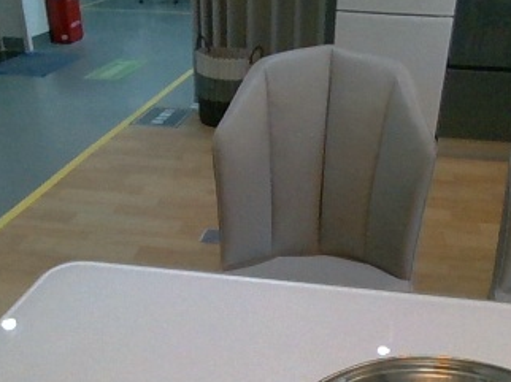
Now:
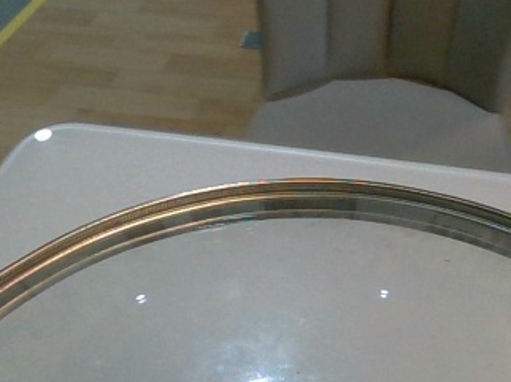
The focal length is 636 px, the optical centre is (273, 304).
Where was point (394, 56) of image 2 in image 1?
[324, 239]
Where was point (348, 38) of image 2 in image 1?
[288, 226]
